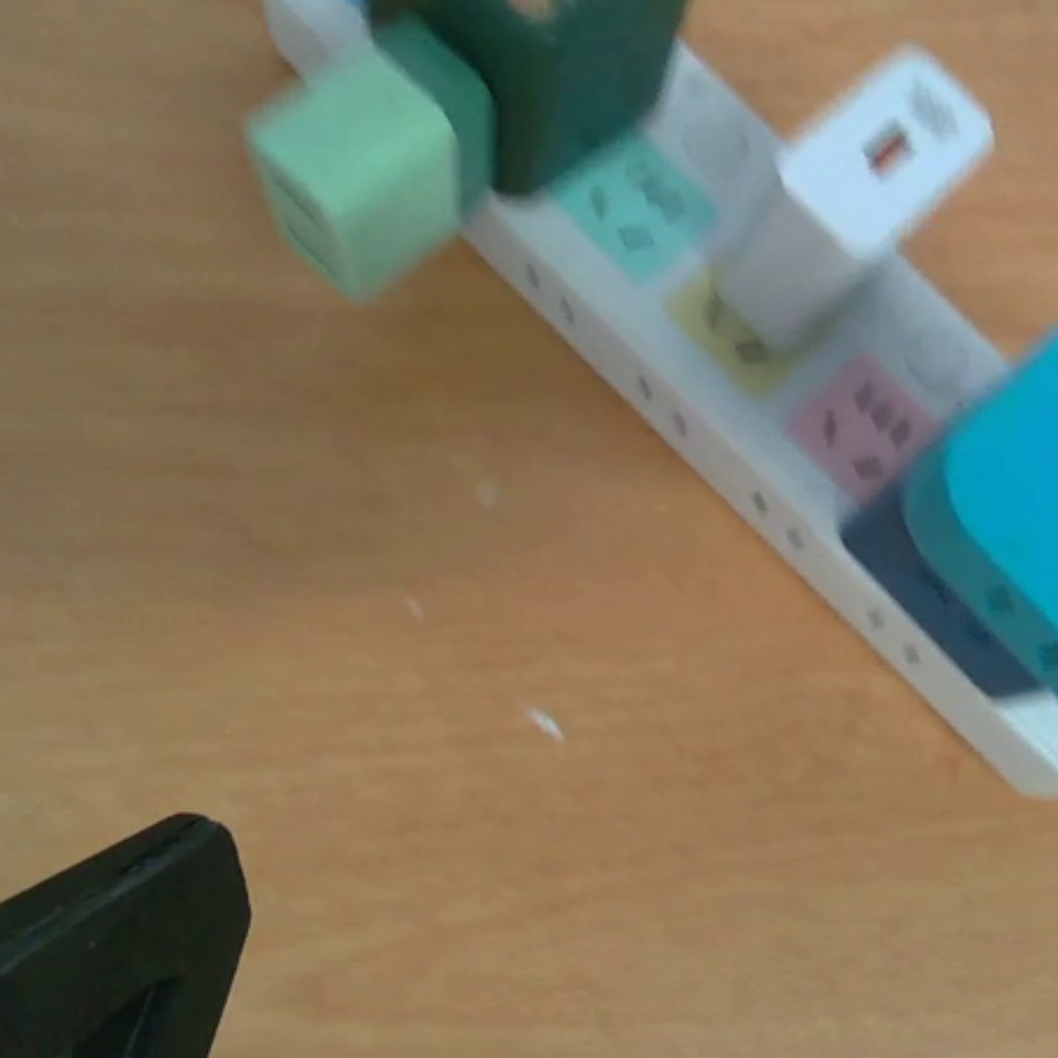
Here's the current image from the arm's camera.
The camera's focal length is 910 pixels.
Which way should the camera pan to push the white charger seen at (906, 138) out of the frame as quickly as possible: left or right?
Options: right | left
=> left
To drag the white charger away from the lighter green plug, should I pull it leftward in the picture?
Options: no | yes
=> no
